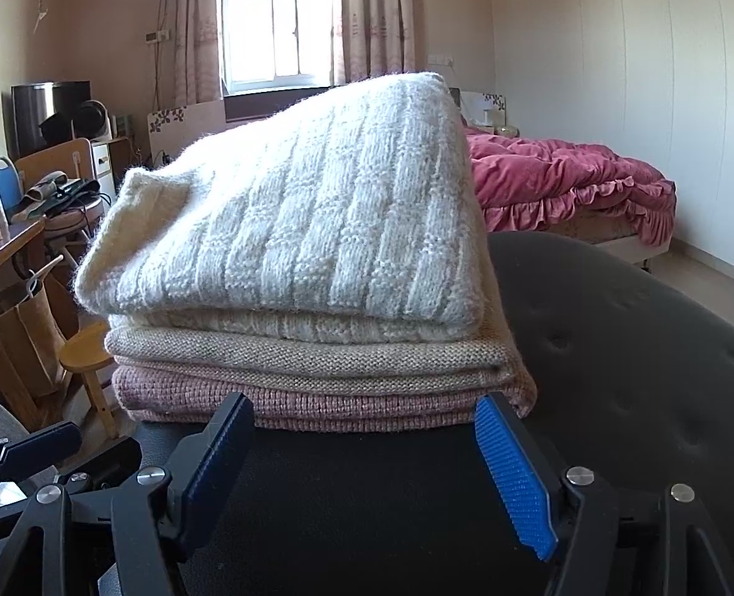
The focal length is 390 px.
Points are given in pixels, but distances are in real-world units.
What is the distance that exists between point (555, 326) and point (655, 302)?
14.9 cm

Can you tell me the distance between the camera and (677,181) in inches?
70.12

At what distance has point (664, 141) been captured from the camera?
5.853 ft

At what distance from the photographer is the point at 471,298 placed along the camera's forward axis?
171 millimetres

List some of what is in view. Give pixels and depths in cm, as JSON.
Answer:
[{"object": "pink cover", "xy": [568, 180], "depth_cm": 102.6}, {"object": "white sweater", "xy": [306, 218], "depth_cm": 17.2}]

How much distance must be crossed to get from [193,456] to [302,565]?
9.8cm

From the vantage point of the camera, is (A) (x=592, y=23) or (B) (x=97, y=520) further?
(A) (x=592, y=23)

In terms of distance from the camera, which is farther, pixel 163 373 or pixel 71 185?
pixel 71 185

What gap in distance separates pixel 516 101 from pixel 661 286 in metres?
3.238

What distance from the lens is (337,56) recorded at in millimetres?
2422

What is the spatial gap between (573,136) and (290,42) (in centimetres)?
226.4

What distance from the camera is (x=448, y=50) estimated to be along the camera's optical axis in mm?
2778

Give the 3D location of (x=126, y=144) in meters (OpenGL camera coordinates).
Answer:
(-1.485, 0.954, -1.912)

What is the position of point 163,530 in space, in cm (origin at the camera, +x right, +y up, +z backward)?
(-4.1, -4.8, -6.0)

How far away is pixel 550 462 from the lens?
82mm

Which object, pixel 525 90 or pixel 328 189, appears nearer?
pixel 328 189

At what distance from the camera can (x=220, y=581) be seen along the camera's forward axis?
0.128m

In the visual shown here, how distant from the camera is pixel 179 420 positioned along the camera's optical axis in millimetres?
196
